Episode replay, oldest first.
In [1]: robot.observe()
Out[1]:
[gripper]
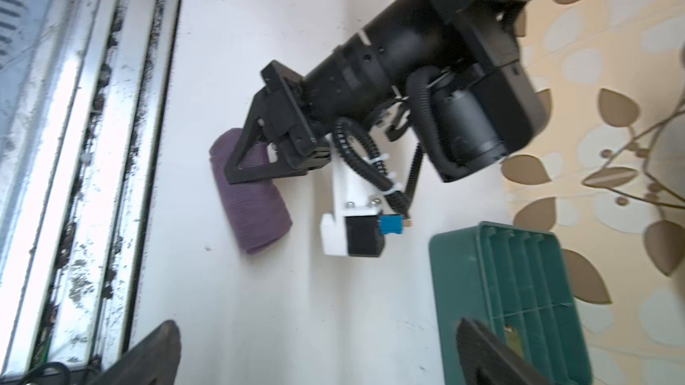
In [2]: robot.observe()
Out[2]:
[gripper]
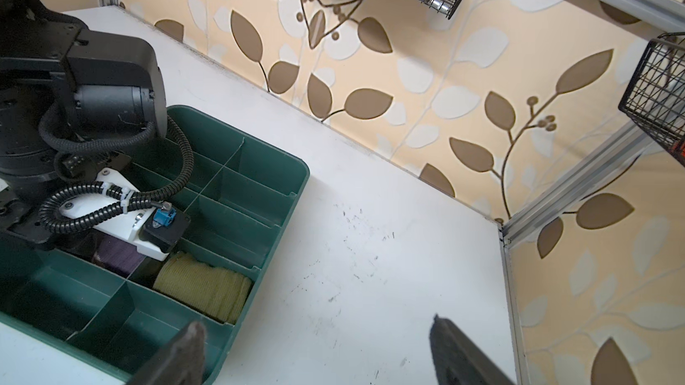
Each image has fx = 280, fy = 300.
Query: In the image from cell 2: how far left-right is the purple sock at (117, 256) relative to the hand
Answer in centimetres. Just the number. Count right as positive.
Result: -20.0
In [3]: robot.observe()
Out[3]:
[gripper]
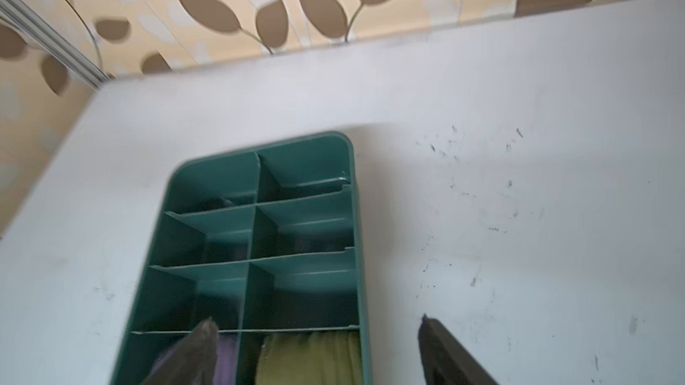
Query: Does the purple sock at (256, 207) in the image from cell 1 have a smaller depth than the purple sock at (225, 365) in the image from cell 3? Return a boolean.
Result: false
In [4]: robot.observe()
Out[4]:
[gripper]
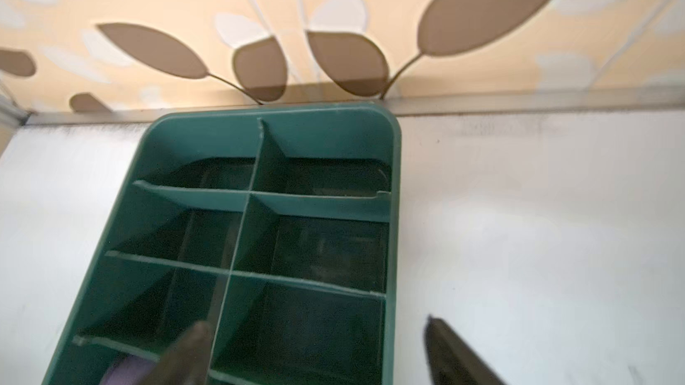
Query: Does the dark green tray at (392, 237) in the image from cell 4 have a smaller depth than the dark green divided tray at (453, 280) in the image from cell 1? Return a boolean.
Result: true
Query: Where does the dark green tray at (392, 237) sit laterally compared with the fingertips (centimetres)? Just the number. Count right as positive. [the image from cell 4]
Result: 4.9
